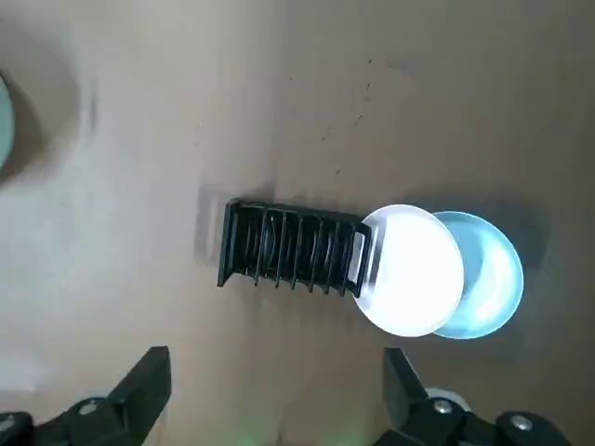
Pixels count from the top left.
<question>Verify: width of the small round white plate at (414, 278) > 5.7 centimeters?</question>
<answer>Yes.</answer>
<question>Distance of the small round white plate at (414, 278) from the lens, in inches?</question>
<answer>20.8 inches.</answer>
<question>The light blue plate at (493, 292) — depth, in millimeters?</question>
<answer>518 millimeters.</answer>
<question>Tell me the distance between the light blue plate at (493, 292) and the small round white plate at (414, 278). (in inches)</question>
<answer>4.5 inches.</answer>
